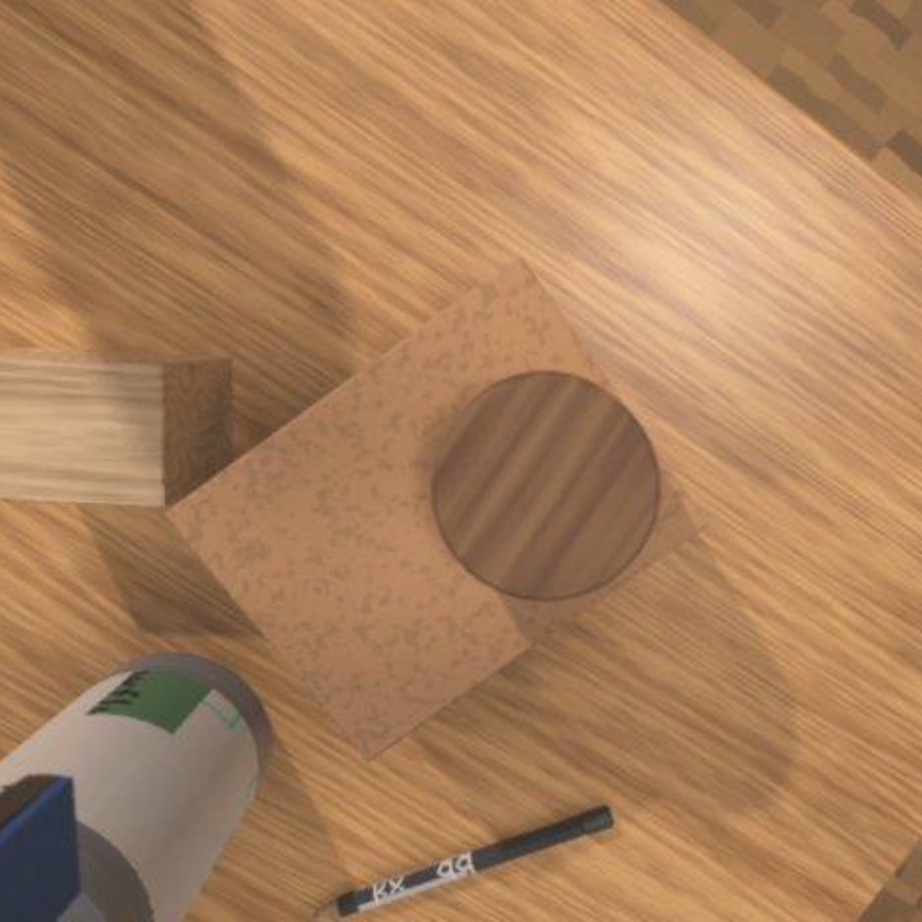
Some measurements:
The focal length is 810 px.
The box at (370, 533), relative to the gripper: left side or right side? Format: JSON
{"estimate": "left"}
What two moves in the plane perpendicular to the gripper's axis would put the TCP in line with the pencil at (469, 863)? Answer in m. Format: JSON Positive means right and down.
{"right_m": -0.029, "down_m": 0.121}
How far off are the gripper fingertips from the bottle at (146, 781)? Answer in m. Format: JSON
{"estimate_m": 0.157}
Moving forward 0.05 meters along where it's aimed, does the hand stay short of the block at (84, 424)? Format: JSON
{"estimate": true}
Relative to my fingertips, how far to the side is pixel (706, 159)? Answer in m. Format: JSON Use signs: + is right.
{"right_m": 0.048}
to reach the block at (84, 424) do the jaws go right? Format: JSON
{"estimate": false}
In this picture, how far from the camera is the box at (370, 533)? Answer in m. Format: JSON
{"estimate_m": 0.194}
